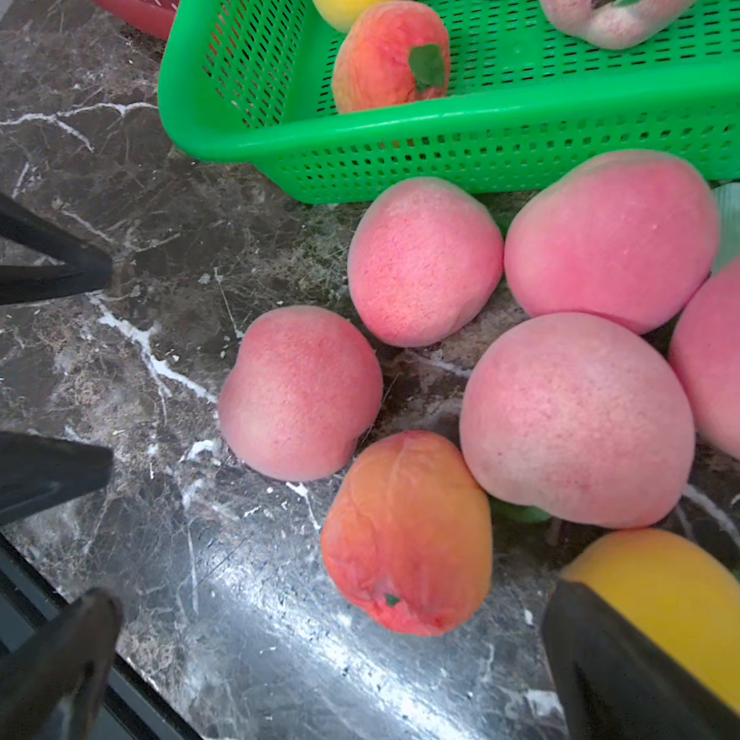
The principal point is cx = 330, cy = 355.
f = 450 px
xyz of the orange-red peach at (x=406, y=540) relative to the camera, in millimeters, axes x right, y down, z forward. (26, 64, 163)
